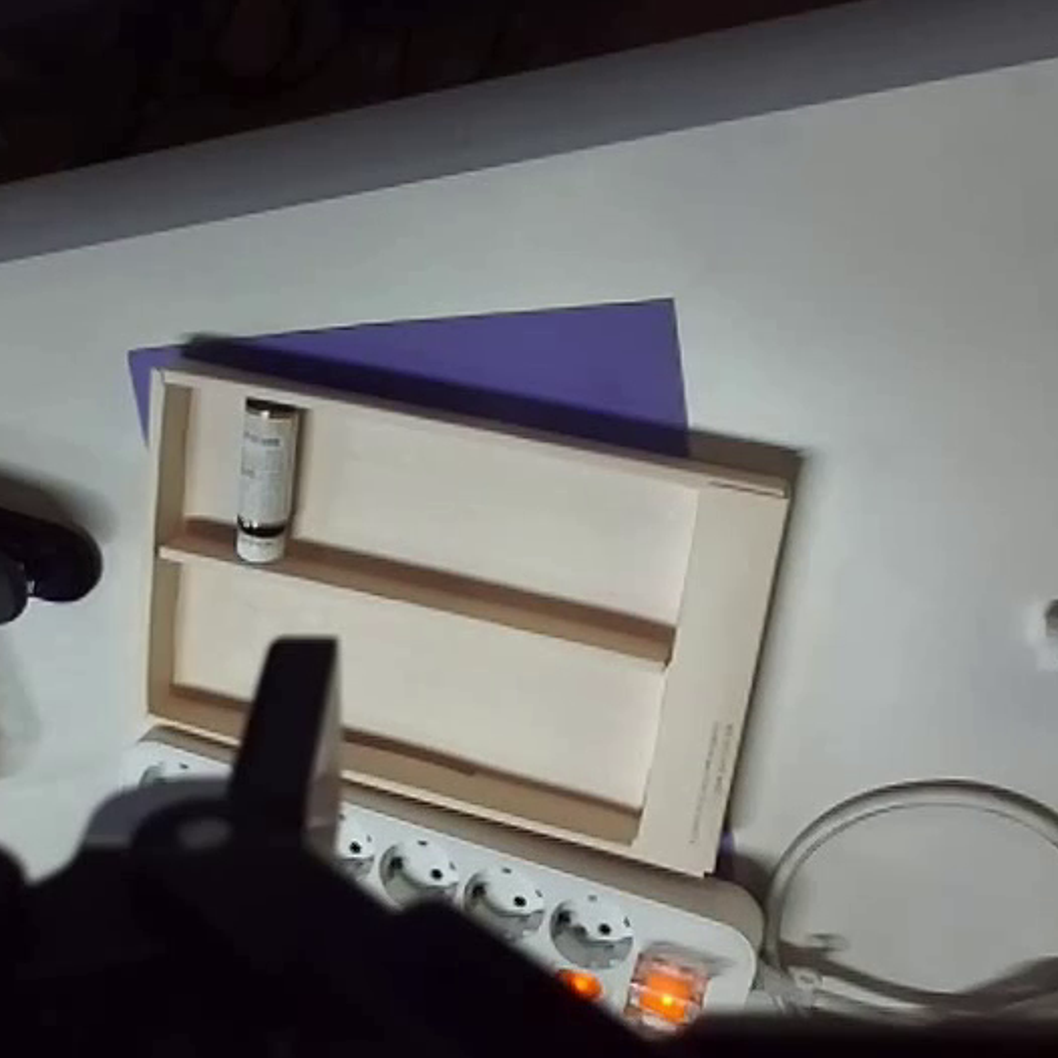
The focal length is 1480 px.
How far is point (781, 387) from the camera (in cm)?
61.2
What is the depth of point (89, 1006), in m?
0.112
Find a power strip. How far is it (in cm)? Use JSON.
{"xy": [642, 936], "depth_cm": 66.9}
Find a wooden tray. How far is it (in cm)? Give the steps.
Position in the image: (525, 570)
Opposite edges: (155, 558), (752, 680)
Size in pixels = sqrt((752 - 155)**2 + (680 - 558)**2) = 609 px
Actual size ~ 28.3 cm
Depth = focal length * actual size / size in pixels = 1480 * 28.3 / 609 = 68.8 cm
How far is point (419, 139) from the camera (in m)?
0.628
